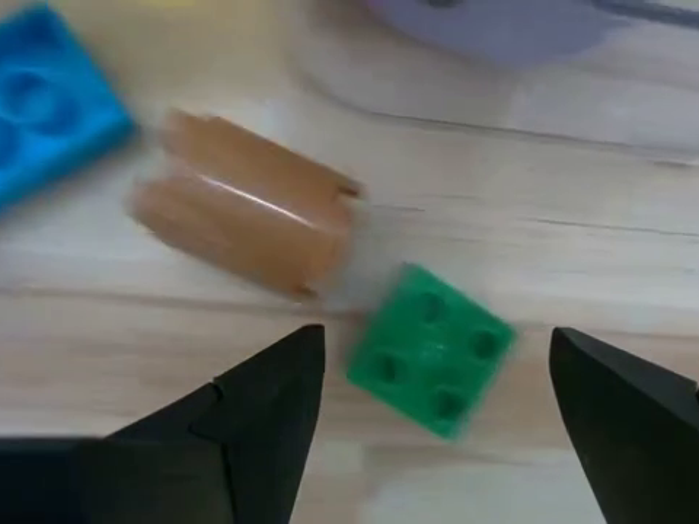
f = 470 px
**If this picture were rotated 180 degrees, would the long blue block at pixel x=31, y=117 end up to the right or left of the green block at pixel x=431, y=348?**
right

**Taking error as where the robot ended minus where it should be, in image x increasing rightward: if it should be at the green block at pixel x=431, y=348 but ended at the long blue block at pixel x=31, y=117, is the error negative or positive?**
negative

